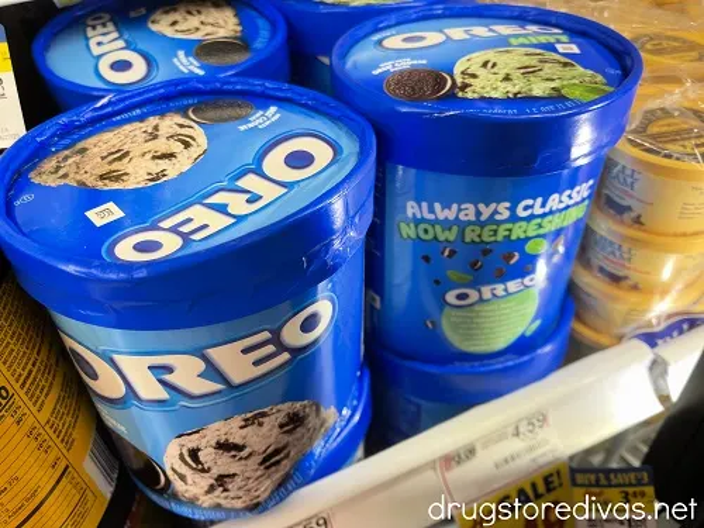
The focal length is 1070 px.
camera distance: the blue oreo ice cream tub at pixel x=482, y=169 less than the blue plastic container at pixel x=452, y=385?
Yes

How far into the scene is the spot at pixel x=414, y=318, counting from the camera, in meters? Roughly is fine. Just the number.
0.51

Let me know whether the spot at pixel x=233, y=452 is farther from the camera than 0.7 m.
No

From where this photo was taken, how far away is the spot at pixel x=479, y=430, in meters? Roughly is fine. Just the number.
0.50

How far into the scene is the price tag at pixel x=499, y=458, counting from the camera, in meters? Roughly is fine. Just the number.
0.50

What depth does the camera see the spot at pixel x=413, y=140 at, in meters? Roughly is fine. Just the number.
0.45

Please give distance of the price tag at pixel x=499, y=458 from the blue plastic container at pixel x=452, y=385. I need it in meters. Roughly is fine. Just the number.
0.05

